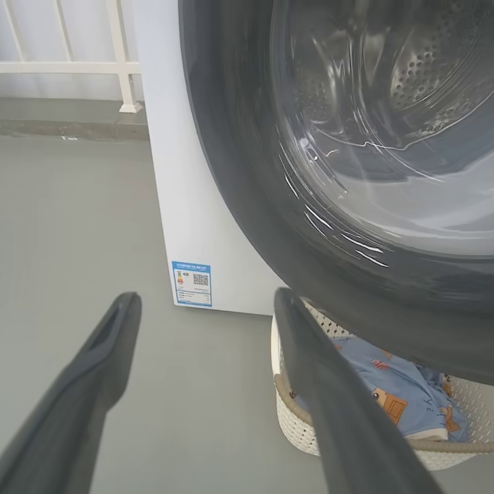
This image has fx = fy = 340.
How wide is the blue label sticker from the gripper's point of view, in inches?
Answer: Approximately 2.6 in
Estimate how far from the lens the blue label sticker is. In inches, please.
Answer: Approximately 23.3 in
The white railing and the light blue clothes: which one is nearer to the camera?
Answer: The light blue clothes
